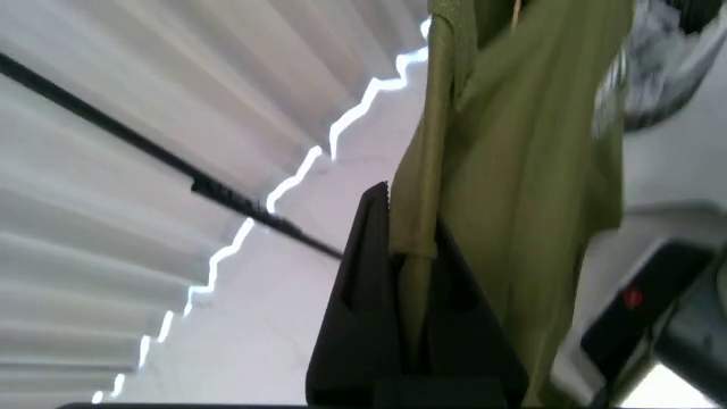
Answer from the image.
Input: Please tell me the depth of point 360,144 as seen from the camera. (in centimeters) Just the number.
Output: 149.6
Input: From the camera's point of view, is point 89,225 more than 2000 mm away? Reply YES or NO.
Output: NO
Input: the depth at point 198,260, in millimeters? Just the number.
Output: 1558
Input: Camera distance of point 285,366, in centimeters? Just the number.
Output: 125.8
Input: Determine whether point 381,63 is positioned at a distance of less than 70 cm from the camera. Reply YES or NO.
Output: NO
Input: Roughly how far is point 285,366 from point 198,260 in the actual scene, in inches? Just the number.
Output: 24.1
